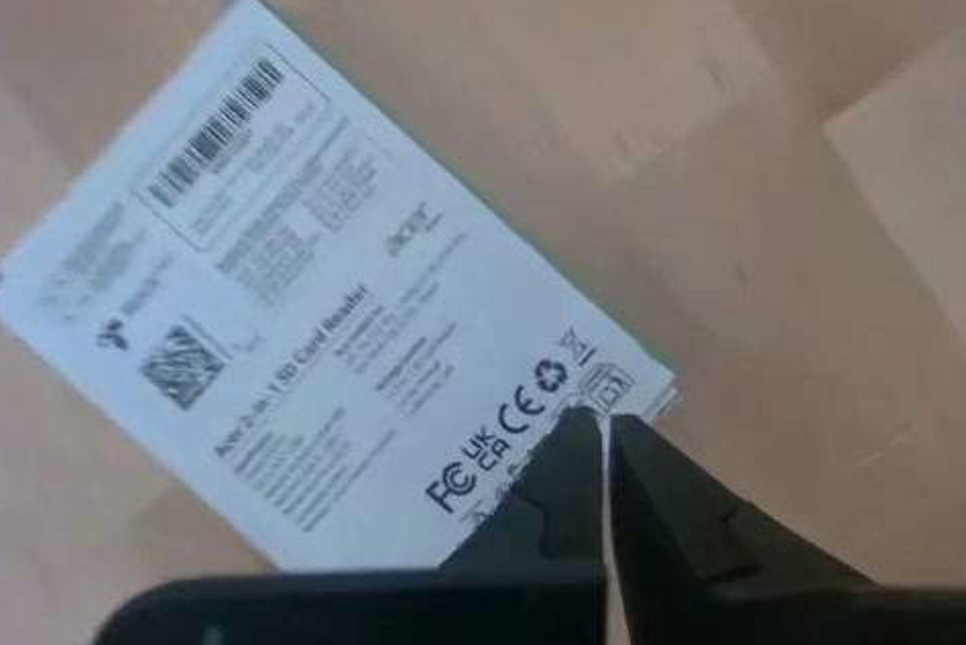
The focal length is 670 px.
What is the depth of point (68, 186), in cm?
15.0
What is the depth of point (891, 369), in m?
0.150
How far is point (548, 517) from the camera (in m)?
0.067
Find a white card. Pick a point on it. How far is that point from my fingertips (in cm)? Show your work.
Where the fingertips would meet: pixel (621, 439), depth ≈ 10.9 cm
White card: pixel (271, 285), depth ≈ 13.4 cm
Forward = object depth - fingertip depth = 13.4 - 10.9 = 2.5 cm
Right of the fingertips ≈ -6.8 cm
Down from the fingertips ≈ -2.7 cm
Straight-line distance = sqrt(forward^2 + right^2 + down^2) = sqrt(2.5^2 + (-6.8)^2 + (-2.7)^2) = 7.7 cm
